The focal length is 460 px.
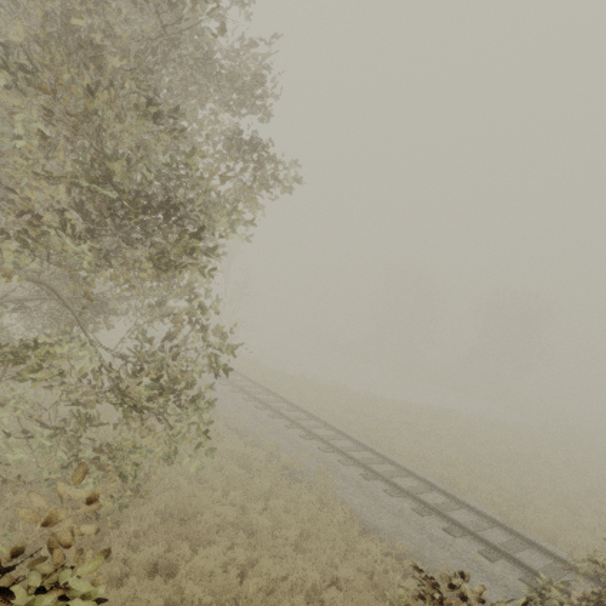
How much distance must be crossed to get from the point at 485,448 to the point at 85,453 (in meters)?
21.0

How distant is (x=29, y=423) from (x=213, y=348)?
26.0 feet

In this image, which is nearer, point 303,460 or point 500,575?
point 500,575

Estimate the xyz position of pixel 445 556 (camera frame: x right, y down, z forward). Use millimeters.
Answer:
(3273, 5849, 10134)

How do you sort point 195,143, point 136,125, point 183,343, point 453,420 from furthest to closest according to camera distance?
point 453,420
point 195,143
point 183,343
point 136,125

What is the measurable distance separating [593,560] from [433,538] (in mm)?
4862

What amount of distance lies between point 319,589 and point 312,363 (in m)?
31.4

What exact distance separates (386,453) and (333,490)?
5682 mm

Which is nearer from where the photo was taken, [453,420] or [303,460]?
[303,460]

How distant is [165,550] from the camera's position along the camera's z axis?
8.34 meters

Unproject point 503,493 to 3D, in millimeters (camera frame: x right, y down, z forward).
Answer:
(7319, 6979, 16187)

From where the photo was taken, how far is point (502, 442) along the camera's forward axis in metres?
24.2

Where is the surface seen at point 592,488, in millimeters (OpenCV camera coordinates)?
(12930, 8301, 19837)

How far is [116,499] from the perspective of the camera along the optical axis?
7.72 meters

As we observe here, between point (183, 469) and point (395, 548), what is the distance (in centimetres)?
553

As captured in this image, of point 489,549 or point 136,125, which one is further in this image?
point 489,549

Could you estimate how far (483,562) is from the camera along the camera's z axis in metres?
10.0

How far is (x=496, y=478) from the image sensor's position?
17.5 metres

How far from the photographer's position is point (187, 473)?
37.0 ft

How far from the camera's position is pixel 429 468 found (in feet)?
54.3

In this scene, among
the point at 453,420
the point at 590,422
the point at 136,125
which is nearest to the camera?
the point at 136,125

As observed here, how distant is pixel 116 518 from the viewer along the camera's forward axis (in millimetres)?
9132
